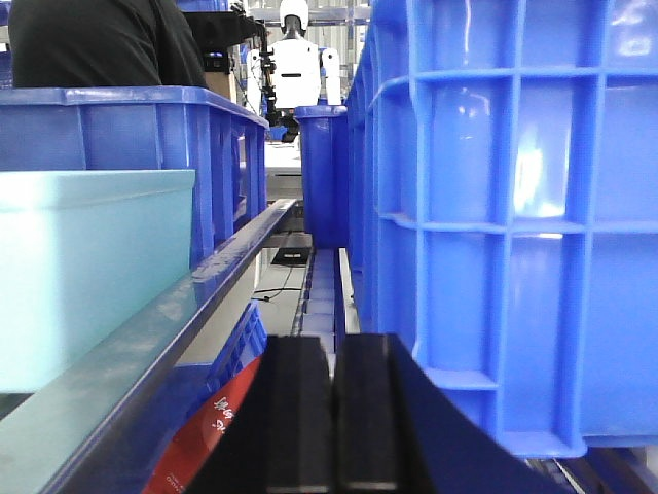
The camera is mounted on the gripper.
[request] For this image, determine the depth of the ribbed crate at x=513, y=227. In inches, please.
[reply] 7.3
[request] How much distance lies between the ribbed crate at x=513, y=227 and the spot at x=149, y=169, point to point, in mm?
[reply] 371
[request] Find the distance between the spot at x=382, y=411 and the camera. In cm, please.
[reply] 8.6
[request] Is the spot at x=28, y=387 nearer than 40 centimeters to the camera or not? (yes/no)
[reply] yes
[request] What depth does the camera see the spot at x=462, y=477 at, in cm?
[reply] 6.5
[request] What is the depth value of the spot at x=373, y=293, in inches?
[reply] 10.9
